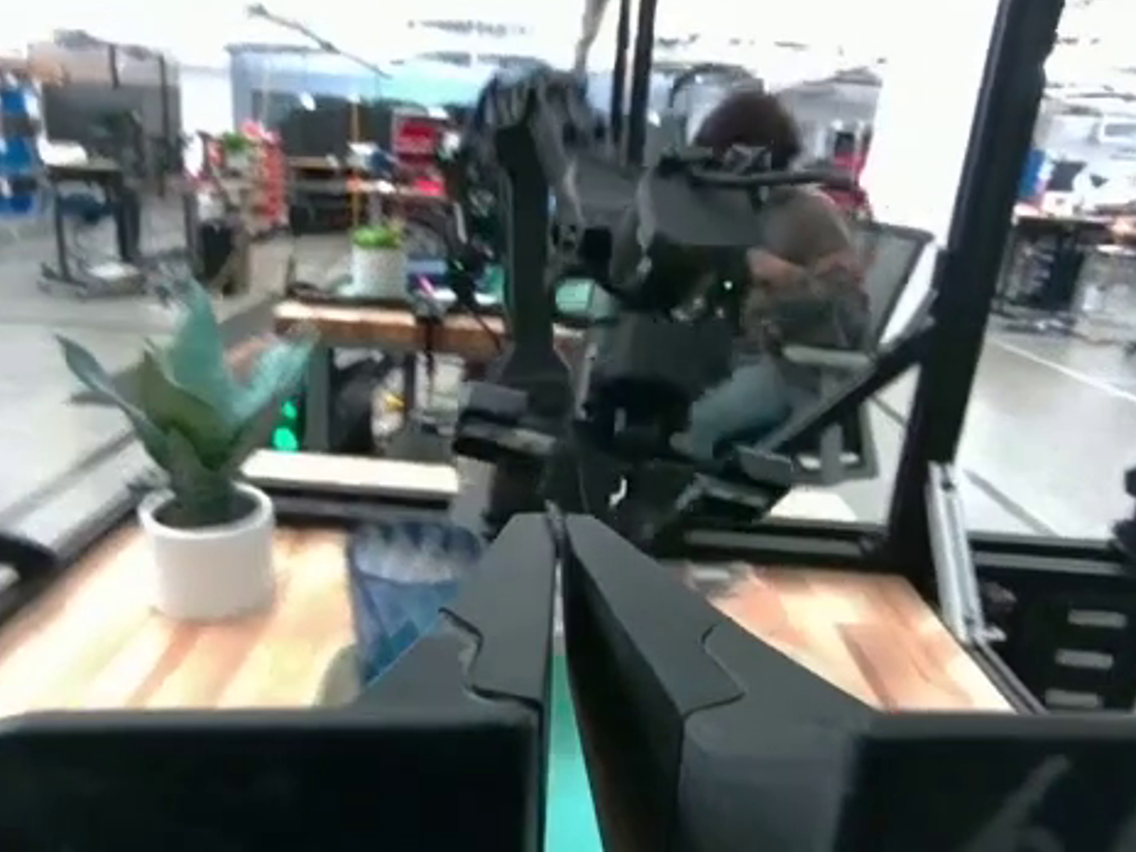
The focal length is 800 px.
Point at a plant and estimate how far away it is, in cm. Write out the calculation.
Position in the image: (199, 414)
Opposite edges: (63, 354), (266, 441)
Size in pixels = sqrt((266 - 63)^2 + (441 - 354)^2) = 221 px
Real size: about 15.7 cm
Distance = focal length * real size / size in pixels = 800 * 15.7 / 221 = 56.8 cm
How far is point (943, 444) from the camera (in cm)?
69.5
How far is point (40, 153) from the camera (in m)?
5.08
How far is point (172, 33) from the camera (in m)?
4.83
